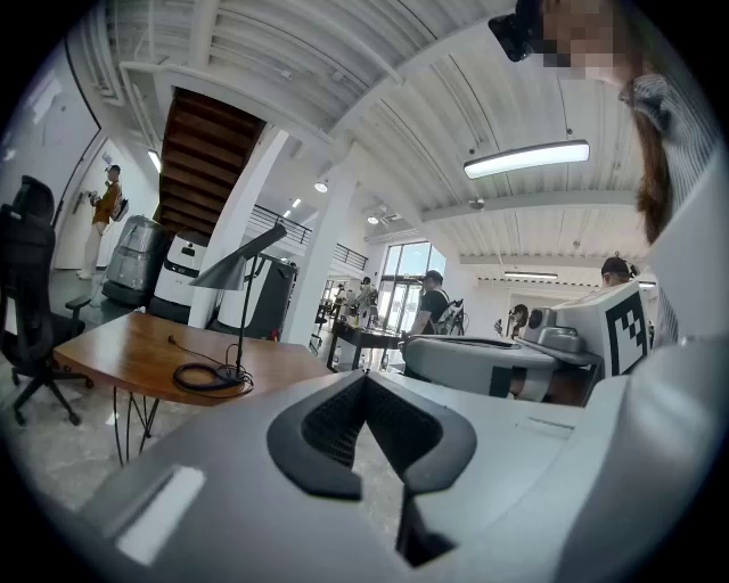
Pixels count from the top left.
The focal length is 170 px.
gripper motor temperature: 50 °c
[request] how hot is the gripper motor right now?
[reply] the gripper motor is at 50 °c.
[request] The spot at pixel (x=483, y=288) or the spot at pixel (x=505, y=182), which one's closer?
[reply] spot at pixel (x=505, y=182)
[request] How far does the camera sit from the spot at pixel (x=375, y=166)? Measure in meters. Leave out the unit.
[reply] 1.93
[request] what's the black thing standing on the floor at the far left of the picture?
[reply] it's a black office chair on wheels.
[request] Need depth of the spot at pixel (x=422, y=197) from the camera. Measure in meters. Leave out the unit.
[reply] 2.39
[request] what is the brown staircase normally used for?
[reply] it's for walking up and down between floors.
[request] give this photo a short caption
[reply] gripper view of a bright, busy workspace
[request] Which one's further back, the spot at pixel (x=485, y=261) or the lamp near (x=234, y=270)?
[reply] spot at pixel (x=485, y=261)
